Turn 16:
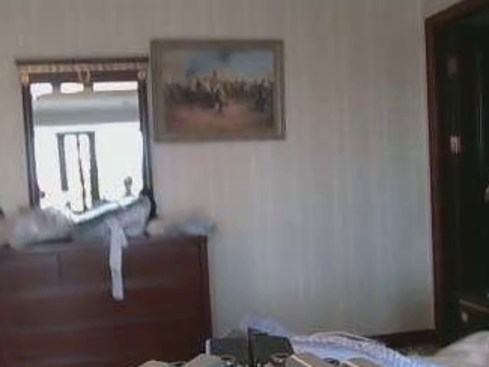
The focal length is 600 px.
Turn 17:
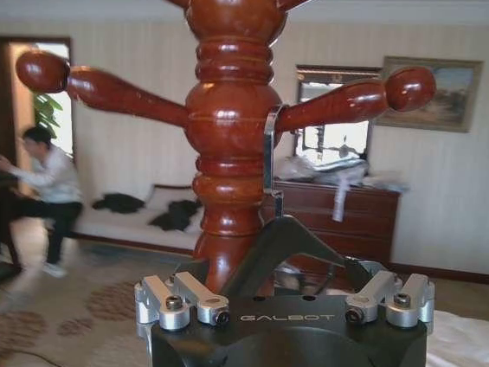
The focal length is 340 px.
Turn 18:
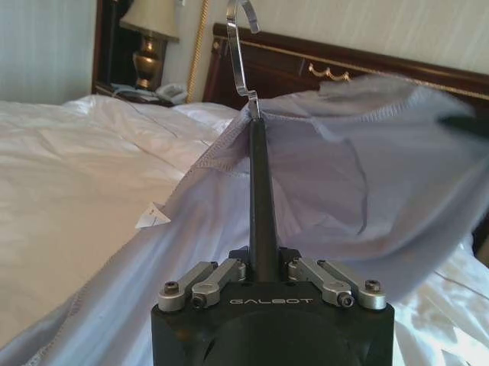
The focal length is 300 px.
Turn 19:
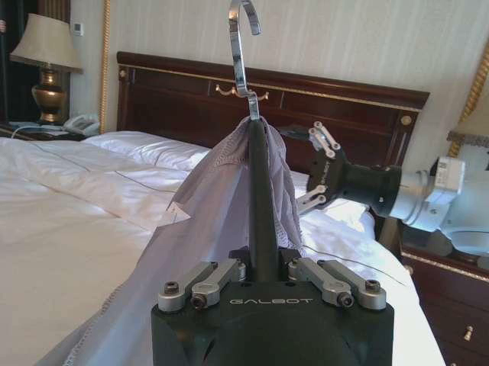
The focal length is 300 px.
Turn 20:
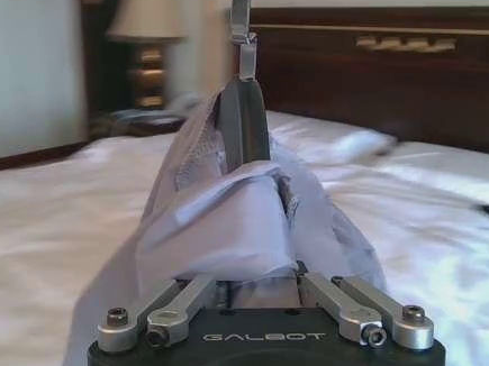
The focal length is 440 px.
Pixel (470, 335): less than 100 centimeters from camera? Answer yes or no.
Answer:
yes
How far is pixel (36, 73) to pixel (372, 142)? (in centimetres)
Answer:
274 centimeters
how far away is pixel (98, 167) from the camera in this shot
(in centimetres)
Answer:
165 centimeters
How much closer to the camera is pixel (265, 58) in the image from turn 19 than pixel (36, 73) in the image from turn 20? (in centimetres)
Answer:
165 centimeters
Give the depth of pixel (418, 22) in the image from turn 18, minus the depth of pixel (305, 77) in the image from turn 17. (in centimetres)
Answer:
-169 centimeters
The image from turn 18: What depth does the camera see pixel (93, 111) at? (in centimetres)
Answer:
143 centimeters
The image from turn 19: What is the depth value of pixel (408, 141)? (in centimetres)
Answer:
151 centimeters
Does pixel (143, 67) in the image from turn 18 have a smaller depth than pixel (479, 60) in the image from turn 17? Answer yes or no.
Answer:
yes
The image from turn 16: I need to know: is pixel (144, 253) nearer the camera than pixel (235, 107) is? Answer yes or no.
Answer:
yes
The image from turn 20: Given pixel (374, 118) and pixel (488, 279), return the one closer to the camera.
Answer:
pixel (488, 279)
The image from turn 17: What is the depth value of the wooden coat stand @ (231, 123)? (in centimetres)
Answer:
27 centimeters
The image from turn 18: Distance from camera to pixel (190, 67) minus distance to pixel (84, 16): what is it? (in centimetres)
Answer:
-63 centimeters
